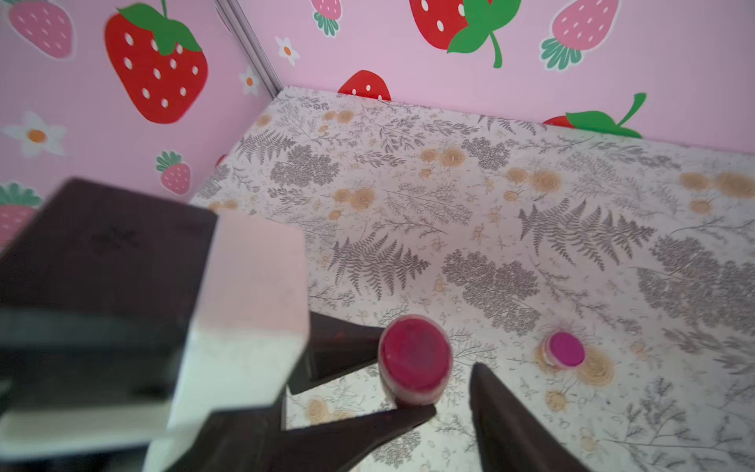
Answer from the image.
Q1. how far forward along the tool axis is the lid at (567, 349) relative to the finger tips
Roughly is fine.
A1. roughly 14 cm

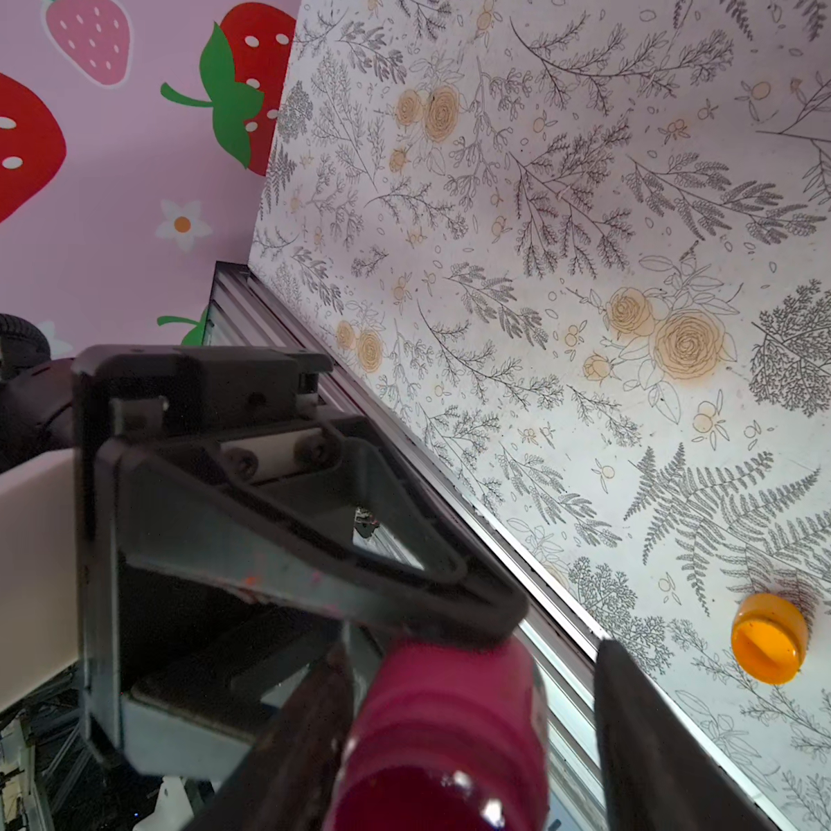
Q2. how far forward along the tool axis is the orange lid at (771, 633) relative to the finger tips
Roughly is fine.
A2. roughly 10 cm

